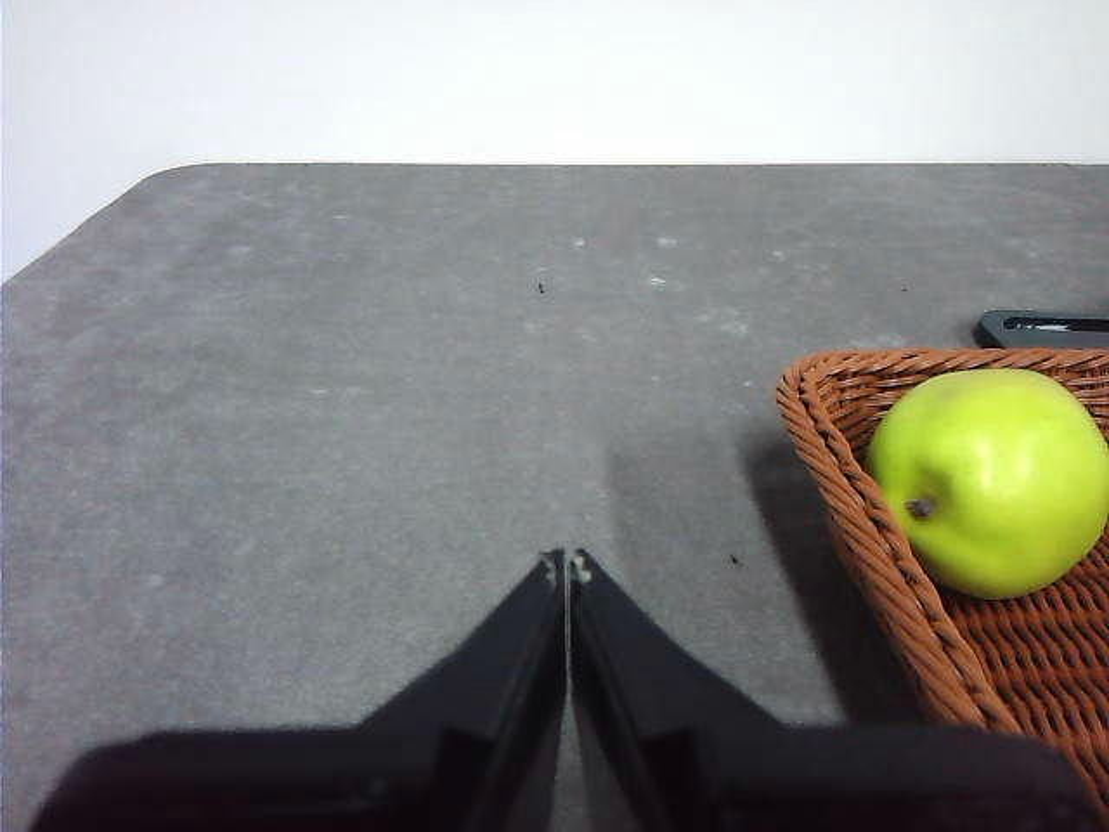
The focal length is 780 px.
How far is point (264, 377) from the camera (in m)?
0.408
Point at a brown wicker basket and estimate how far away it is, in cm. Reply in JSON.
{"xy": [865, 520], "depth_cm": 22.3}
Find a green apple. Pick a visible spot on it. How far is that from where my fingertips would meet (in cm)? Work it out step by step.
Where the fingertips would meet: at (567, 576), depth ≈ 13.3 cm
Green apple: at (993, 481), depth ≈ 23.0 cm
Forward = object depth - fingertip depth = 23.0 - 13.3 = 9.7 cm
Right of the fingertips ≈ 12.4 cm
Down from the fingertips ≈ -0.8 cm
Distance = sqrt(forward^2 + right^2 + down^2) = sqrt(9.7^2 + 12.4^2 + (-0.8)^2) = 15.8 cm
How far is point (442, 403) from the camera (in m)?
0.391
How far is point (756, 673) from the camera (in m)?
0.258
